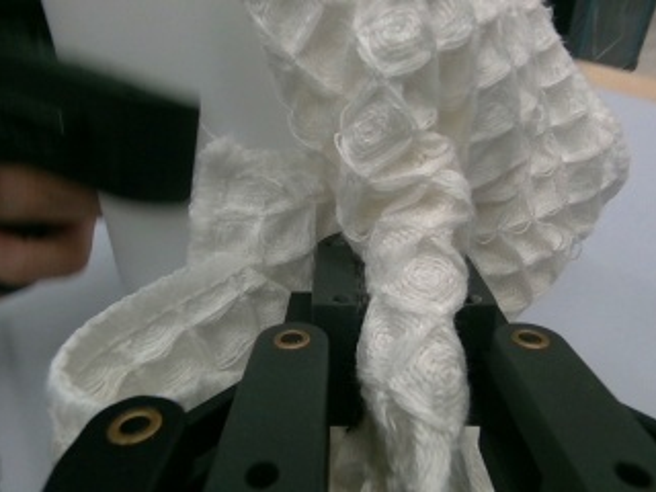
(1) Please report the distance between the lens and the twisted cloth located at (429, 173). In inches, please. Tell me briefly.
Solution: Looks like 3.2 inches.
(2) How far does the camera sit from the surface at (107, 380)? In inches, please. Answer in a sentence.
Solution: Its depth is about 3.6 inches.
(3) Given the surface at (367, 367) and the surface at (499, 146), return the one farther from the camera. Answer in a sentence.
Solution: It's the surface at (499, 146).
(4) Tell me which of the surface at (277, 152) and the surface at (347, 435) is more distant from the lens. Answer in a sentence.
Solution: The surface at (277, 152) is the farther one.
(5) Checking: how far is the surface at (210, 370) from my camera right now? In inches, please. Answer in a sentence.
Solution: The camera is 4.2 inches from the surface at (210, 370).
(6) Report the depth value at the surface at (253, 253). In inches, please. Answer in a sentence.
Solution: I'd say 4.5 inches.
